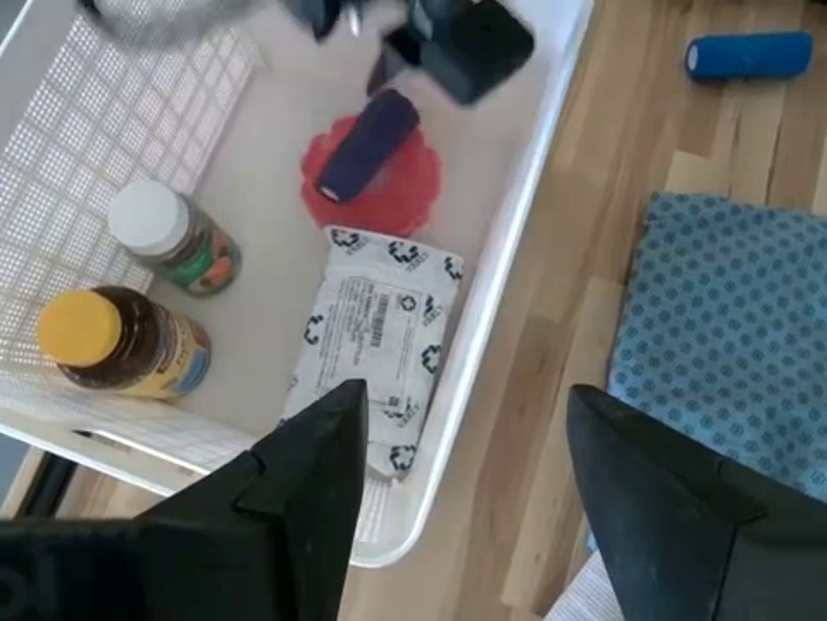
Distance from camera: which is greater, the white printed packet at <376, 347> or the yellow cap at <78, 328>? The white printed packet
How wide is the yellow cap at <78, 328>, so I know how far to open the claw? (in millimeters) Roughly 48mm
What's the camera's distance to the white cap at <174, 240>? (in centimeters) Roughly 38.8cm
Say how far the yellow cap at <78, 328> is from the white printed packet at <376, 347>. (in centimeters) Roughly 19.7cm
